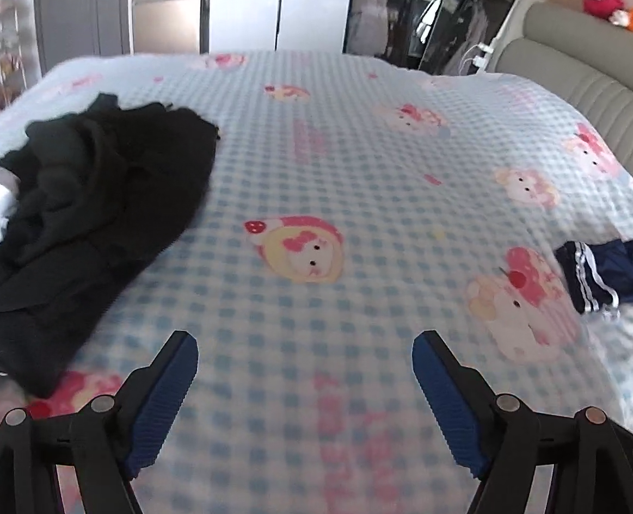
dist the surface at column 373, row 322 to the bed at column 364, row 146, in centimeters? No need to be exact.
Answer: That's roughly 41 cm.
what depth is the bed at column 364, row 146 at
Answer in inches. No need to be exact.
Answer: About 25 in.
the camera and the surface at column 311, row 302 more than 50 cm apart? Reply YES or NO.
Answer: NO
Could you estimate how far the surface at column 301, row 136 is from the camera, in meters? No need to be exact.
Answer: I'd estimate 0.63 m.
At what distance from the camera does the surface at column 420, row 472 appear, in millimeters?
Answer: Approximately 230 mm.
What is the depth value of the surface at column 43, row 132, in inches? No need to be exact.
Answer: Close to 13 in.
